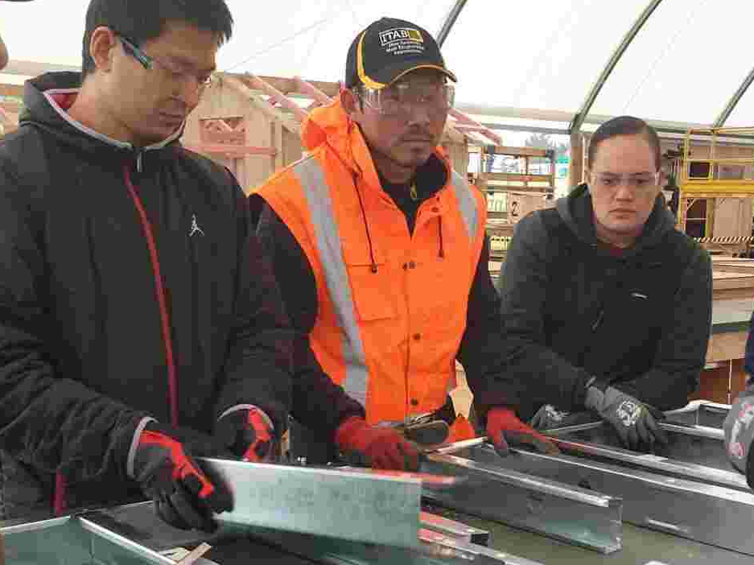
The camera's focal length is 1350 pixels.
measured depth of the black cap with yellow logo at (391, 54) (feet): 7.6
